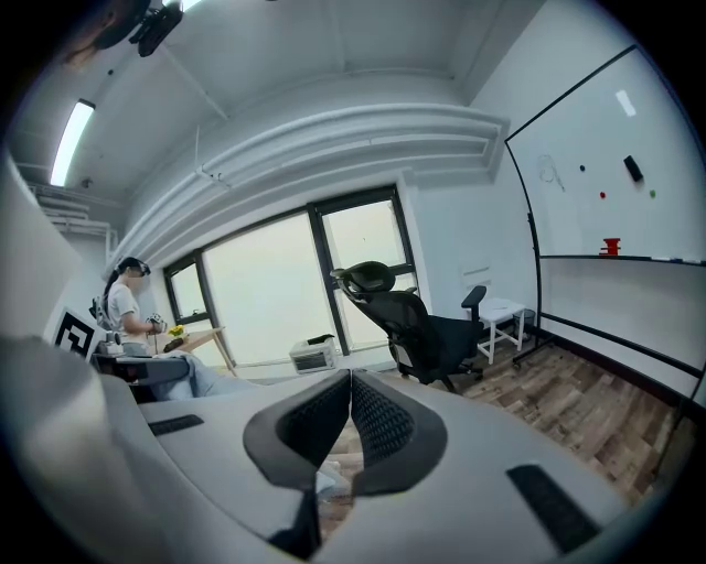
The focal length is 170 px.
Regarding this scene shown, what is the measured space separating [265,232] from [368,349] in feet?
5.86

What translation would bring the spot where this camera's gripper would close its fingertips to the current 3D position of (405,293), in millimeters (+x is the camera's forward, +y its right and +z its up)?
(487, 198, 15)

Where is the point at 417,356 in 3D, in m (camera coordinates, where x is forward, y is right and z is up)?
(0.810, 0.340, -0.387)

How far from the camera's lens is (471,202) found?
4.487 ft

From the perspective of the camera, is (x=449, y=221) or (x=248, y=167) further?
(x=449, y=221)

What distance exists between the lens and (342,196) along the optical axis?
5.358 feet

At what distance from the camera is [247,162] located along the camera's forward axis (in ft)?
3.38

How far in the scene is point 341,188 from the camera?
1.49 m

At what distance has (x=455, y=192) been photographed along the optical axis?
4.483 feet

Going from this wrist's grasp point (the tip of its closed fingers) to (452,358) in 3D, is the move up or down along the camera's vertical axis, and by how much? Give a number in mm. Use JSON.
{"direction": "down", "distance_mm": 344}

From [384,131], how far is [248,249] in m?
1.83

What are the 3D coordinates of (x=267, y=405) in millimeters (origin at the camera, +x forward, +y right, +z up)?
(67, -42, -61)

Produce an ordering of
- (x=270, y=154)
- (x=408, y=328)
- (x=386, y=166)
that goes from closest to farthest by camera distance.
(x=408, y=328)
(x=270, y=154)
(x=386, y=166)

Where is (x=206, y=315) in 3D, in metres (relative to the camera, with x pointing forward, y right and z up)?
(1.812, -1.974, -0.437)

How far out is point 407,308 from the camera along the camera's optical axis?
2.011 feet

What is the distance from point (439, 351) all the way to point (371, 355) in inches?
42.29

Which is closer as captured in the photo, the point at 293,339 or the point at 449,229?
the point at 449,229

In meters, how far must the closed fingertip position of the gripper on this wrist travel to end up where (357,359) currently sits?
1.73

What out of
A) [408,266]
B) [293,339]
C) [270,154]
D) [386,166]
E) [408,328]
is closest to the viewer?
[408,328]

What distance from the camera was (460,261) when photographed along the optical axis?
4.664ft

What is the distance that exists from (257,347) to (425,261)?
2177mm

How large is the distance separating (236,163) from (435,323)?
200.3 centimetres

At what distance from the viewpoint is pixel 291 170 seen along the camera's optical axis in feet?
4.35

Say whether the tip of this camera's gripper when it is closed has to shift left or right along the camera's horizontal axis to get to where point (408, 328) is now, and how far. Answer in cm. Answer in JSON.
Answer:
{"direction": "right", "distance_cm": 25.7}

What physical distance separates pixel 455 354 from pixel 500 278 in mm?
1249

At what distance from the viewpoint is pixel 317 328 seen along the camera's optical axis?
183.3cm
